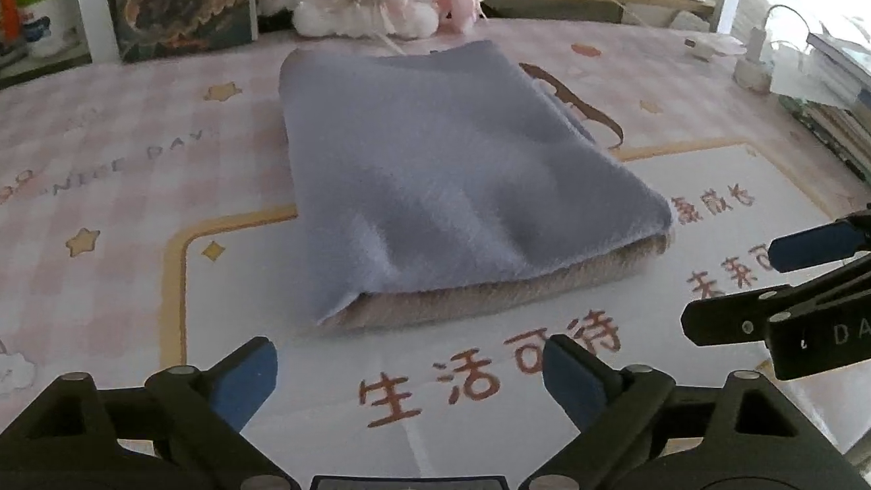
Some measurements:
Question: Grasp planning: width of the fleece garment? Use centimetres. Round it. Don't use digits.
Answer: sixteen centimetres

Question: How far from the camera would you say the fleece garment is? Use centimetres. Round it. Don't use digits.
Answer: twenty-four centimetres

